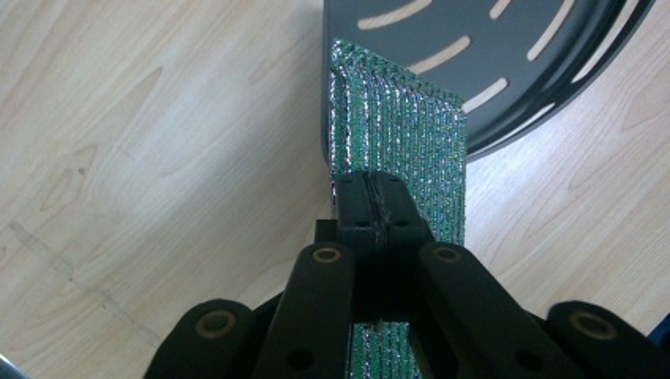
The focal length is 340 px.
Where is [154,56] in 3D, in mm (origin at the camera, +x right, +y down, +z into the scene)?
(-126, -93, 238)

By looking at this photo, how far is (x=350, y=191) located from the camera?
3.98 inches

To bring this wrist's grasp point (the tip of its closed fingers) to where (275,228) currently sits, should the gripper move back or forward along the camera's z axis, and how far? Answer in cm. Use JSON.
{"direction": "forward", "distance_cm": 13.5}

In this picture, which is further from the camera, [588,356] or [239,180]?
[239,180]

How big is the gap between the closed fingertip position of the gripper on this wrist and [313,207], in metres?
0.137

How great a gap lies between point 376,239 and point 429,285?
0.69 inches

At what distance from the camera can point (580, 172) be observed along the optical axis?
9.86 inches

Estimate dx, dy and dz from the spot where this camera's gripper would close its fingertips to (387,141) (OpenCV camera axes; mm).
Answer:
(13, -27, 35)

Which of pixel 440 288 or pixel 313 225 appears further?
pixel 313 225

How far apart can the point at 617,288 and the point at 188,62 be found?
1.171ft

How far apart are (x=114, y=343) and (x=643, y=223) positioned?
0.404m

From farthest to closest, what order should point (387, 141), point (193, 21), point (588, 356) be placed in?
point (193, 21)
point (387, 141)
point (588, 356)

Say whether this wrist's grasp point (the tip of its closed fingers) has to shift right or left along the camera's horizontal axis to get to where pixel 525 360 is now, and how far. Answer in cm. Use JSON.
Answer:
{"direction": "right", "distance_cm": 1.7}

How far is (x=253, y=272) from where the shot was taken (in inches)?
9.82

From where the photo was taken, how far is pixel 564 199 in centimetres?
25.1

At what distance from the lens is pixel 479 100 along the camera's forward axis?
243mm

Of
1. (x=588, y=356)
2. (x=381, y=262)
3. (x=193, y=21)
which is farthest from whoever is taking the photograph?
(x=193, y=21)

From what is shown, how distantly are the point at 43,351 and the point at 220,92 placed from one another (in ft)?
0.753

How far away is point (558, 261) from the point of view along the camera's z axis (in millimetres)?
254

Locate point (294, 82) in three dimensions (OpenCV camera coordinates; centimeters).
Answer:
(-2.7, -7.5, 24.1)

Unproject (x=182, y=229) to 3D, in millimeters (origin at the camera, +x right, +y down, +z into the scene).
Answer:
(-109, 30, 246)

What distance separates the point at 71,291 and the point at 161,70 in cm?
17.3

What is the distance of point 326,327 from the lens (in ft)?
0.178

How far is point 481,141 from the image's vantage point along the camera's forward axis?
244 mm

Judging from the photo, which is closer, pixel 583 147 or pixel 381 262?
pixel 381 262

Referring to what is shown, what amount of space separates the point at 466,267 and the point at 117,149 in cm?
25.3

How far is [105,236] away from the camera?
0.804ft
